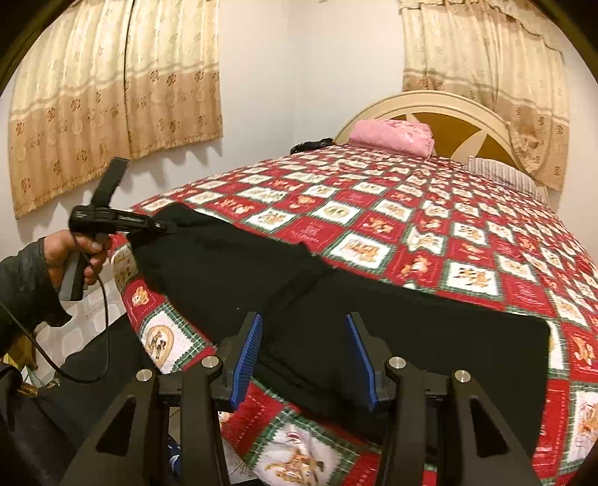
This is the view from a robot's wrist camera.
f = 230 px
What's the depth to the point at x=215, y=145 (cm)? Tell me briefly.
Roughly 145 centimetres from the viewpoint.

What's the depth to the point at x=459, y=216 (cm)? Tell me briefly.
Roughly 45 centimetres from the viewpoint.

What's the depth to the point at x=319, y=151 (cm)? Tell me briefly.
Roughly 121 centimetres from the viewpoint.

